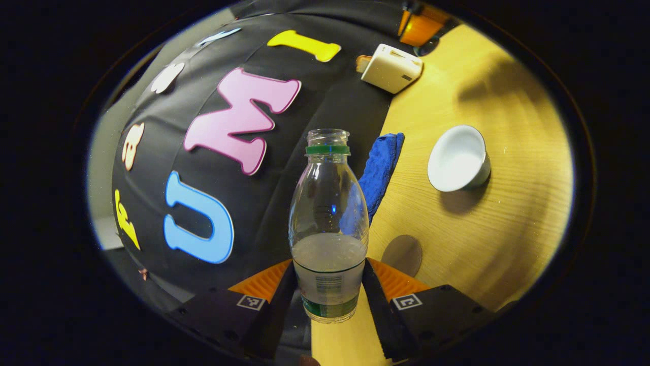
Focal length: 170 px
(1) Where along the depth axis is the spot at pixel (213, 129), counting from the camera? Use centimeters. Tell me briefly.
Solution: Maybe 38.6 centimetres.
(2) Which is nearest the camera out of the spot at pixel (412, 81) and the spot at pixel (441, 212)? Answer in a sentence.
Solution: That would be the spot at pixel (441, 212).
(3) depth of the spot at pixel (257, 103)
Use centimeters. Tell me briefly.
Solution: 40.8 centimetres, roughly.
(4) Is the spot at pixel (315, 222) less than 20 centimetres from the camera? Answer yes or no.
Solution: yes
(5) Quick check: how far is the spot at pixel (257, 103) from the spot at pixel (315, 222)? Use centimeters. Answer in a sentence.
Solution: It's about 48.6 centimetres.
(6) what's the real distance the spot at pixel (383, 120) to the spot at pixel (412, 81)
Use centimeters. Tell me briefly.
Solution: approx 20.4 centimetres
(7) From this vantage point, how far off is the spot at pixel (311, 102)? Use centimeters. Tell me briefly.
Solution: Somewhere near 45.0 centimetres.
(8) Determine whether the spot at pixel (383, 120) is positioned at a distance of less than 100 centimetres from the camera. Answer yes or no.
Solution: yes
